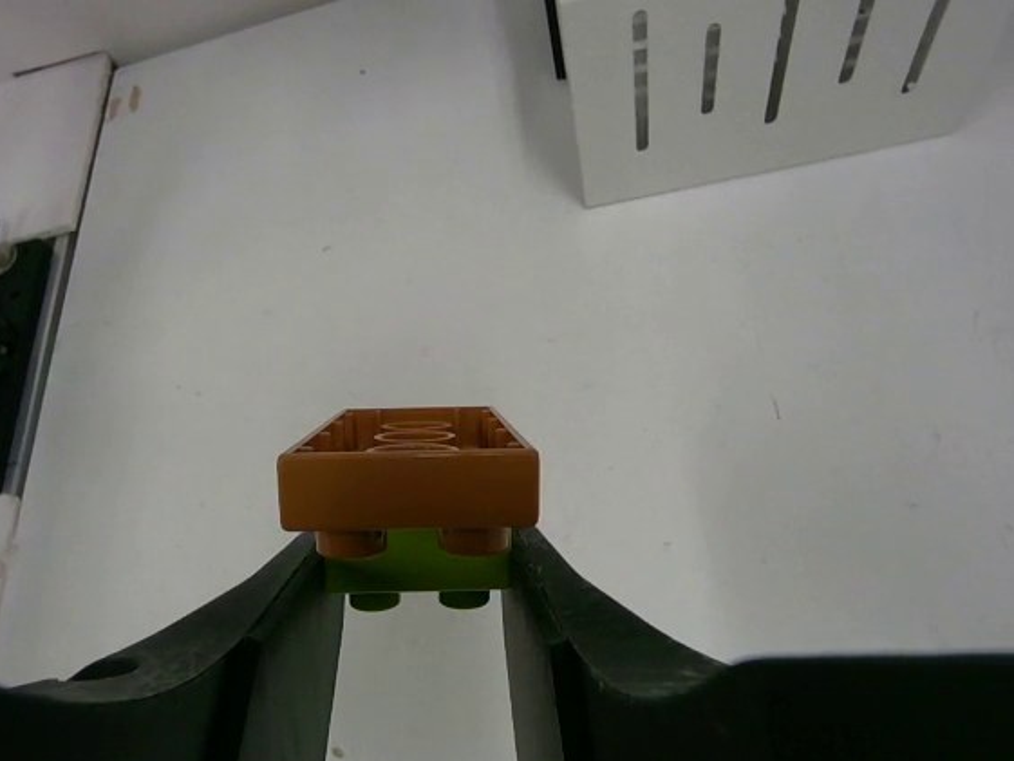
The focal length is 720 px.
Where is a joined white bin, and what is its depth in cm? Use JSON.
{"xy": [693, 91], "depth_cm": 33.2}
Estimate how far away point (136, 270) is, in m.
0.48
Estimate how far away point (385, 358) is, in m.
0.40
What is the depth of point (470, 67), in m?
0.47
